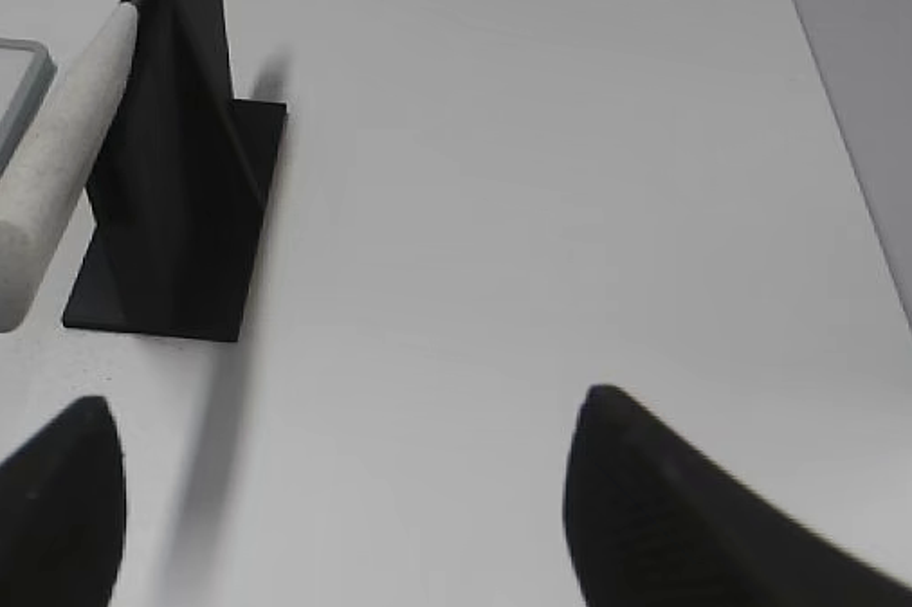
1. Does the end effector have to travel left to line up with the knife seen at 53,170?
yes
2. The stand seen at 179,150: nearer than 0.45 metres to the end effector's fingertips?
yes
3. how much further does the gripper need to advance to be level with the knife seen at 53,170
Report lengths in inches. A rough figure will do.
Something like 6 inches.
